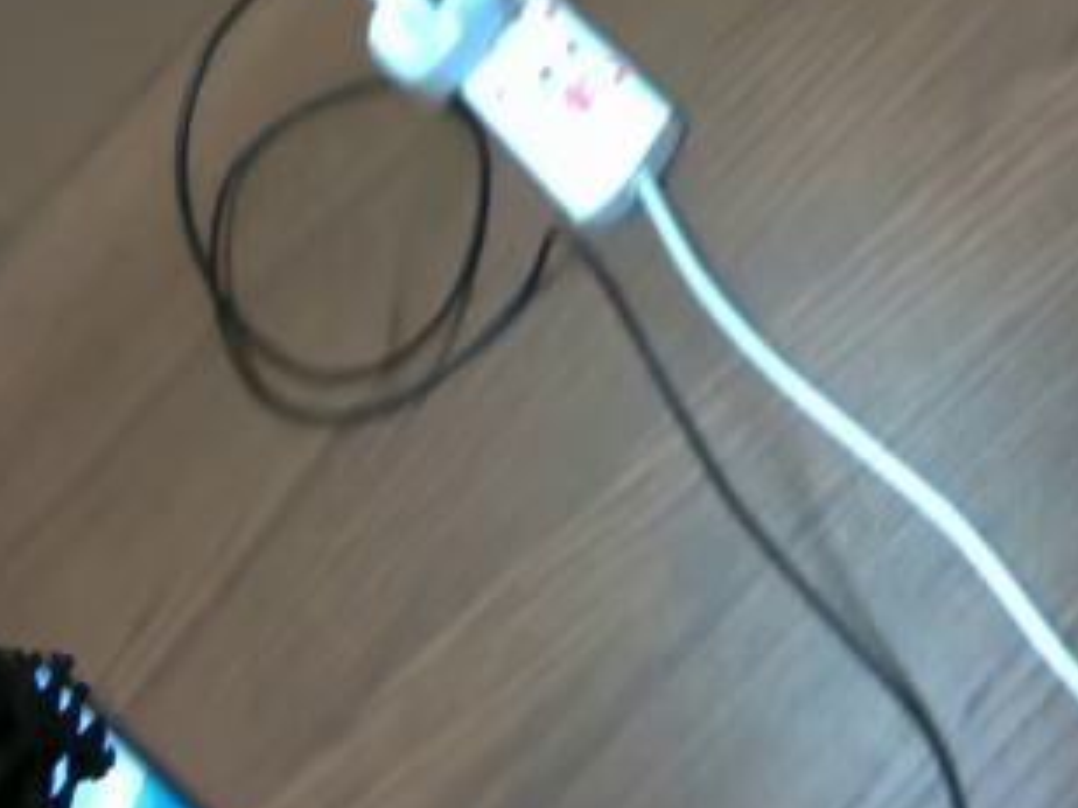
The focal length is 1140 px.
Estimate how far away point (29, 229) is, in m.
0.681
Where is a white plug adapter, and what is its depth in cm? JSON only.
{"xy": [491, 40], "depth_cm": 55.2}
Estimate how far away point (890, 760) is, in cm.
44.1
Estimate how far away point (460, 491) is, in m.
0.535
